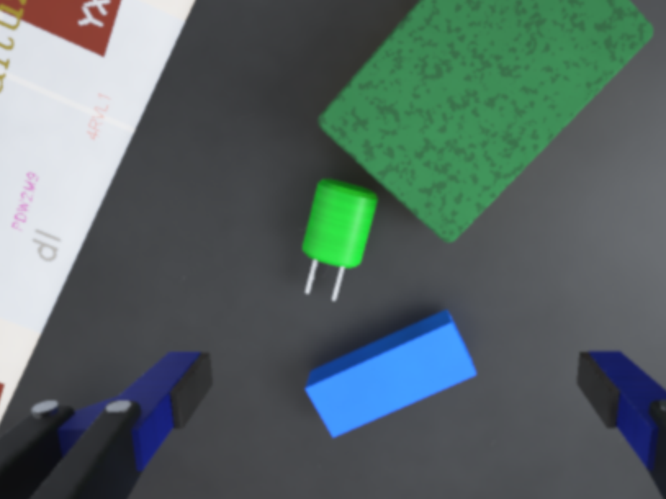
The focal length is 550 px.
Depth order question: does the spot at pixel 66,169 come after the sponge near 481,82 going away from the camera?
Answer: Yes
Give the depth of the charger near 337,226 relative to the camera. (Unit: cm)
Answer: About 23.9 centimetres from the camera.
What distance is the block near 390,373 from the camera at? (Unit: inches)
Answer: Its depth is about 10.1 inches.
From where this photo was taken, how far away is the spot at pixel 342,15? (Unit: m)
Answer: Around 0.240 metres.
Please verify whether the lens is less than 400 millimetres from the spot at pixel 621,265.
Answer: Yes
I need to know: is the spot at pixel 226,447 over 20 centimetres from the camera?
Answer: Yes
